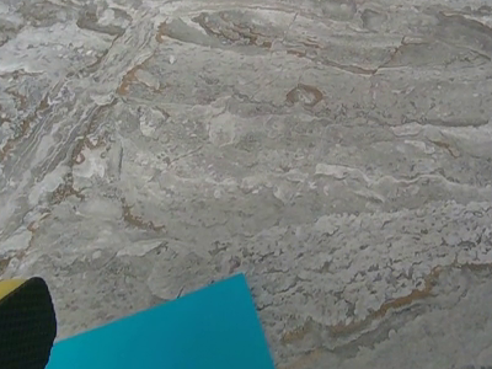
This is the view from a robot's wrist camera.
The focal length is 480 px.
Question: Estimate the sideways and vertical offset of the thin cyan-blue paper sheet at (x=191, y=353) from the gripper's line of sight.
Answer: I'd say 1.0 inches to the left and 2.0 inches down.

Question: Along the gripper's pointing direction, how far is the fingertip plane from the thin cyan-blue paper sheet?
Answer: 1.1 inches.

